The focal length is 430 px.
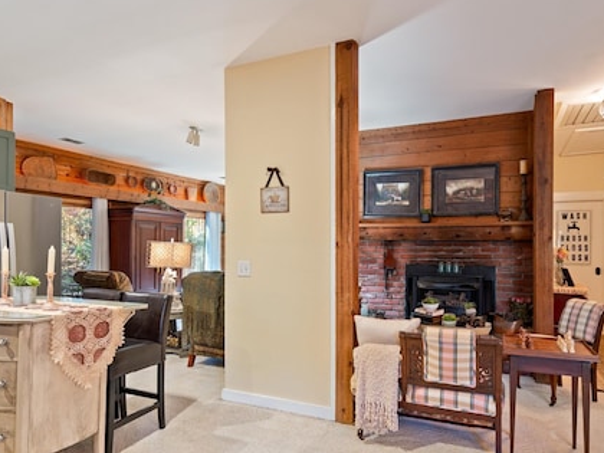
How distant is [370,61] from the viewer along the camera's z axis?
11.6 feet

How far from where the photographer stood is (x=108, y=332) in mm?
2352

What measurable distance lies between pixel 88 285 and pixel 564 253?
242 inches

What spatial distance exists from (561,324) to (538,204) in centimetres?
116

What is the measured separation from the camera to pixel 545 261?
3998mm

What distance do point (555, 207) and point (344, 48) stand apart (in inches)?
196

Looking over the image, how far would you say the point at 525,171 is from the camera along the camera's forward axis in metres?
4.61

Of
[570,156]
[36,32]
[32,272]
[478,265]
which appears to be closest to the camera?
[36,32]

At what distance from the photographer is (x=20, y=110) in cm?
465

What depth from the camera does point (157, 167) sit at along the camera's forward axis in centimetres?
767

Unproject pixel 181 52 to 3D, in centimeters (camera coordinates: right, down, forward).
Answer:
(-91, -131, 336)

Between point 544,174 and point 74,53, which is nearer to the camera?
point 74,53

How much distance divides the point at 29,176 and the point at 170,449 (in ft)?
15.6

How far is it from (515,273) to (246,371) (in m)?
3.24

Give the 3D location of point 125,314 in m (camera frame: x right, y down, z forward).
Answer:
(-1.00, 0.50, 2.43)

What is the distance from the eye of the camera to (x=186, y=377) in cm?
408

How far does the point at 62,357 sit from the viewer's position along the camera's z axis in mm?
2122

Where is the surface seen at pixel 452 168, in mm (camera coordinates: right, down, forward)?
(1773, -666, 5018)

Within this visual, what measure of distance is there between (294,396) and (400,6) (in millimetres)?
2780

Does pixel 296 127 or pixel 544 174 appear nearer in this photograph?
pixel 296 127

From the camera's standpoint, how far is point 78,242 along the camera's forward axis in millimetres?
6670

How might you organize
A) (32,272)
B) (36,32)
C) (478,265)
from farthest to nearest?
(478,265) → (32,272) → (36,32)

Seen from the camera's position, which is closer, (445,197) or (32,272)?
(32,272)
